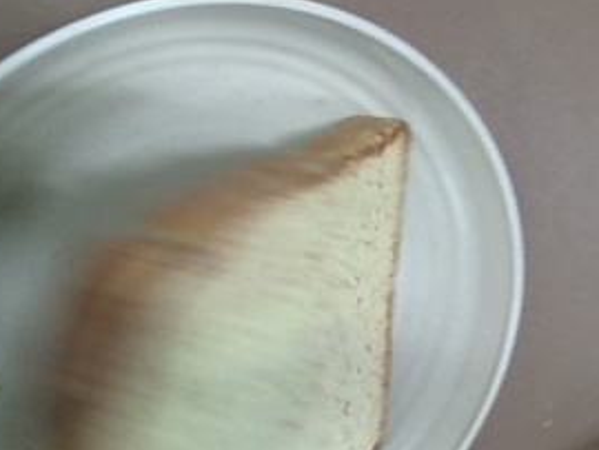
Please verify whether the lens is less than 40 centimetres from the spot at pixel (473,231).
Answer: yes
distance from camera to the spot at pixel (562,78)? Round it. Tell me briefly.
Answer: It's 29 centimetres away.
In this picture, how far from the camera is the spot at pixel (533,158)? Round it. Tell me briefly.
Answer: 30 centimetres.
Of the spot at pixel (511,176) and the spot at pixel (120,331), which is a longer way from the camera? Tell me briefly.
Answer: The spot at pixel (511,176) is the more distant one.
